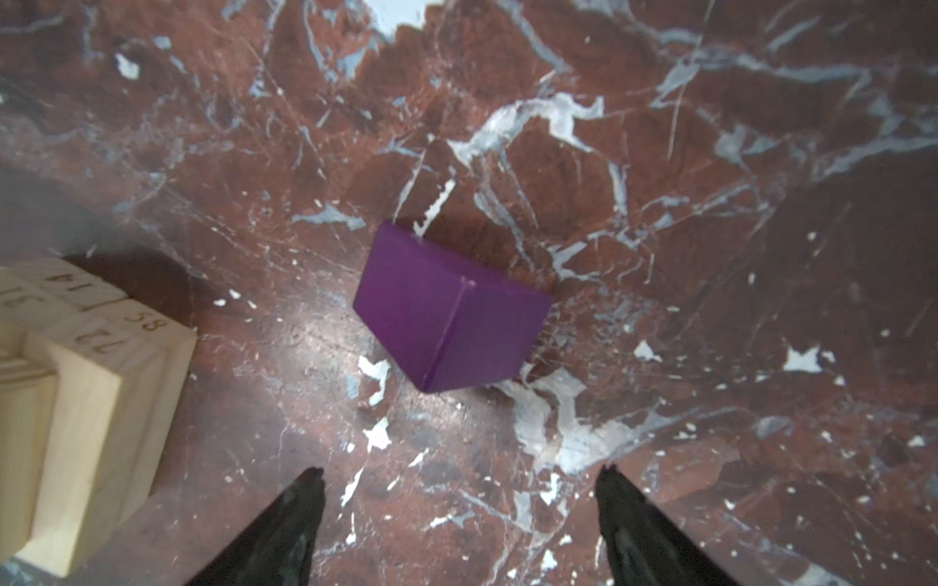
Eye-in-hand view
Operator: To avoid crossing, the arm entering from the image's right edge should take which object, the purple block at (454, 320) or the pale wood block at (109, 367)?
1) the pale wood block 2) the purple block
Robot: 2
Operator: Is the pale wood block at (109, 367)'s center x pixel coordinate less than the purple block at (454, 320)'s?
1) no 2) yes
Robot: 2
